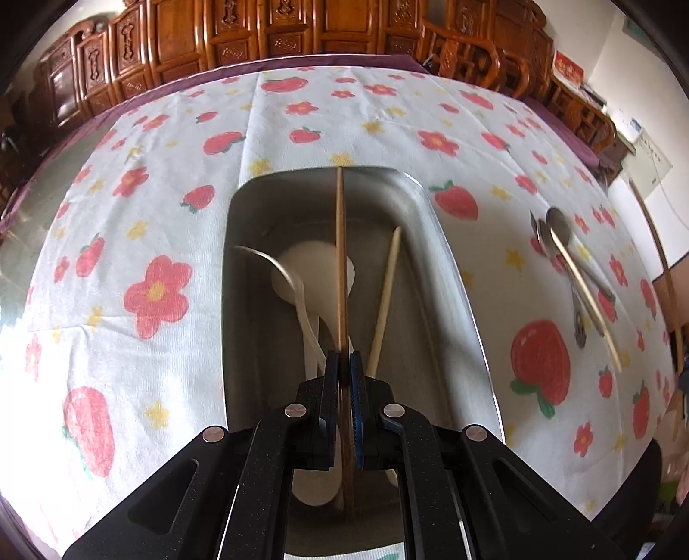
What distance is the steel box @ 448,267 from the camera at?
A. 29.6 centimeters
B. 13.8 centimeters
B
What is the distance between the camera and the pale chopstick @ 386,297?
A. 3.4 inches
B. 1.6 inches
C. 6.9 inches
C
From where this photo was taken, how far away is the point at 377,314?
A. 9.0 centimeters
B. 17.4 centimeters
B
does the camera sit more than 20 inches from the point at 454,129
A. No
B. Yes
A
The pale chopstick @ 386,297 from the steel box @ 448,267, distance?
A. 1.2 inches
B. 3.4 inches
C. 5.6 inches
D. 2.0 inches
D
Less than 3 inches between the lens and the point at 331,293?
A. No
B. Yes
A
